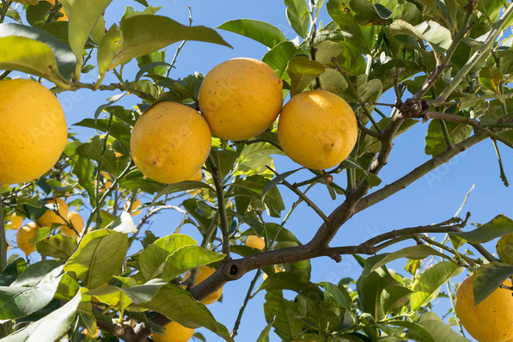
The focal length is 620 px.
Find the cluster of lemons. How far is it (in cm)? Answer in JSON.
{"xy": [240, 119], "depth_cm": 51.4}
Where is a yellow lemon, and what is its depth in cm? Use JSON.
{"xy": [11, 131], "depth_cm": 41.9}
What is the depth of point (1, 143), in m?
0.418
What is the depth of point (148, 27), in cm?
42.8
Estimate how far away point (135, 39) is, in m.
0.437
